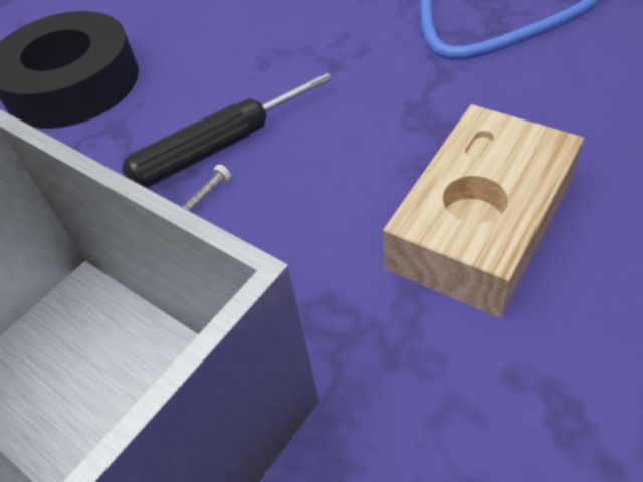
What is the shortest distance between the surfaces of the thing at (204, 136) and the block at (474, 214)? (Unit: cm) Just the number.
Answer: 6.6
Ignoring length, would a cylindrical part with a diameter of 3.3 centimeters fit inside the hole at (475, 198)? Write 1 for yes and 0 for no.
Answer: 0
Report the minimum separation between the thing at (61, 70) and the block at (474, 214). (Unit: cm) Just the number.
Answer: 15.0
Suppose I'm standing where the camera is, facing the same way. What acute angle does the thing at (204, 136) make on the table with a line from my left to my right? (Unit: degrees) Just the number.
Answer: 34
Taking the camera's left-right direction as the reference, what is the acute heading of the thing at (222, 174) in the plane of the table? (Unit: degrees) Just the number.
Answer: 55
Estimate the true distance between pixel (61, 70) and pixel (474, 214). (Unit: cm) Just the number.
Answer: 18.7
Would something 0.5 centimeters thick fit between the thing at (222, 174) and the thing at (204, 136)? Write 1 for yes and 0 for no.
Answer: 1
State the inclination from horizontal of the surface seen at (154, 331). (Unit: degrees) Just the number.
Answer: 0
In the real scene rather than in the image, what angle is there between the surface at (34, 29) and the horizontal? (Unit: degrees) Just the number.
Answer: 0
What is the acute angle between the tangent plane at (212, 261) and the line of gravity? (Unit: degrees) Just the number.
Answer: 0
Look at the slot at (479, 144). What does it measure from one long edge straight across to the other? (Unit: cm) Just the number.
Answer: 0.7
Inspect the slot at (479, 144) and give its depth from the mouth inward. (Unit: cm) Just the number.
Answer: 0.3
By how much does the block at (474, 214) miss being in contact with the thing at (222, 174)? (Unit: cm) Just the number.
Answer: 7.2
